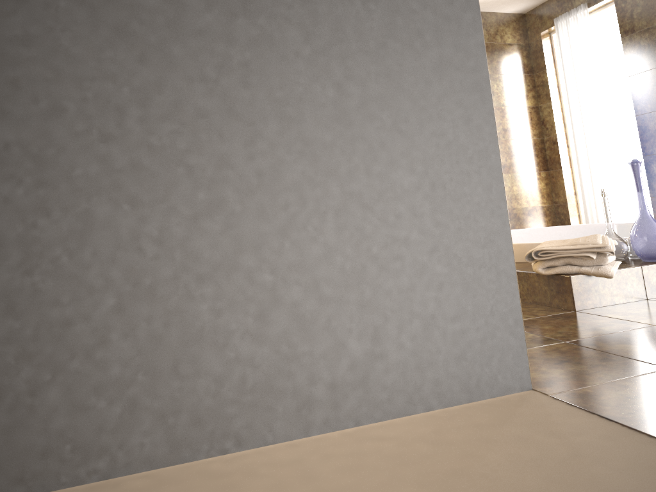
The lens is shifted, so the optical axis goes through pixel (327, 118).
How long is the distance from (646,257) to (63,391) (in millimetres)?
2135

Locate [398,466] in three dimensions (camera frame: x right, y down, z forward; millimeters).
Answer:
(112, 552, 878)

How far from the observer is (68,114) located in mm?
1010

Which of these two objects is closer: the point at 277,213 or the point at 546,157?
the point at 277,213

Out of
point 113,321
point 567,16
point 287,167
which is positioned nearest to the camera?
point 113,321

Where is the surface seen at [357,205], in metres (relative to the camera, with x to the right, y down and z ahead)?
(0.06, 0.18, 1.15)

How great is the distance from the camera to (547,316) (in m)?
1.93

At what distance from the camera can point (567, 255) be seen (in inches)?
80.2

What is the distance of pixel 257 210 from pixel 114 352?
0.35m

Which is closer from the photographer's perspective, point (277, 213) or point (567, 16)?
point (277, 213)

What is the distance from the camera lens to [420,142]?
1221 millimetres

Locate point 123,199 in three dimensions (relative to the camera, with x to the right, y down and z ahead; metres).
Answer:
(-0.37, 0.15, 1.01)

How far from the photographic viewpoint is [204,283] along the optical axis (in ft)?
3.36

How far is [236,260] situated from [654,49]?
4753 millimetres

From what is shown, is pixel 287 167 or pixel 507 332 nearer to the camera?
pixel 287 167

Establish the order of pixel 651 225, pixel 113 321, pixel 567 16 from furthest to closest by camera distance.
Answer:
pixel 567 16, pixel 651 225, pixel 113 321

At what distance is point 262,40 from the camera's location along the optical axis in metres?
1.15

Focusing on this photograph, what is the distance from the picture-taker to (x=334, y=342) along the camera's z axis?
3.53 ft

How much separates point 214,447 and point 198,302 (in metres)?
0.25

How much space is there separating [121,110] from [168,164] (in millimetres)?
134

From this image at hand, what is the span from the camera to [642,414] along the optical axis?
1.00 metres

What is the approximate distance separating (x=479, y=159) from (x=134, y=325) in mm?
792

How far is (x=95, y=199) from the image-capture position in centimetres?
100
